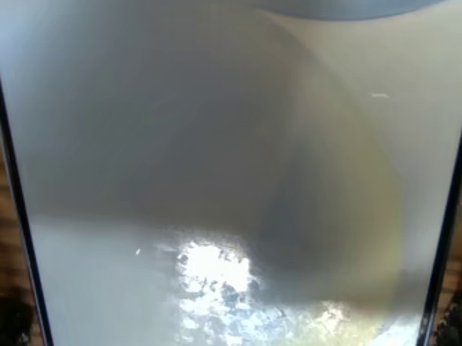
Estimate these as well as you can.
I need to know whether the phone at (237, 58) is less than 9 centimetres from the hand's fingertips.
yes
